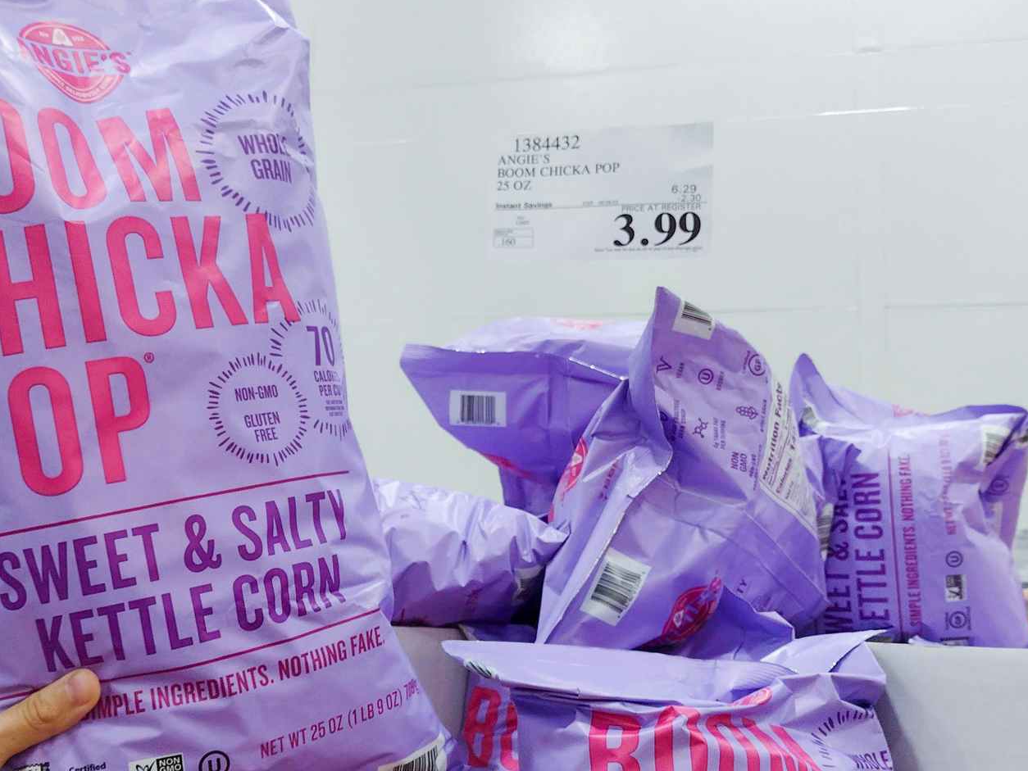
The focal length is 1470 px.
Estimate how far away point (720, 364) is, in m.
1.54
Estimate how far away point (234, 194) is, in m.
1.29
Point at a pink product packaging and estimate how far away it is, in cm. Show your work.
Position in the image: (683, 496)
Endpoints: (639, 647), (733, 332)
Size in pixels = sqrt((733 - 639)**2 + (647 - 332)**2) = 329 px
Actual size ~ 34.0 cm
Distance from the camera = focal length * actual size / size in pixels = 1470 * 34.0 / 329 = 151.9 cm
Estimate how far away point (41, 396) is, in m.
1.20
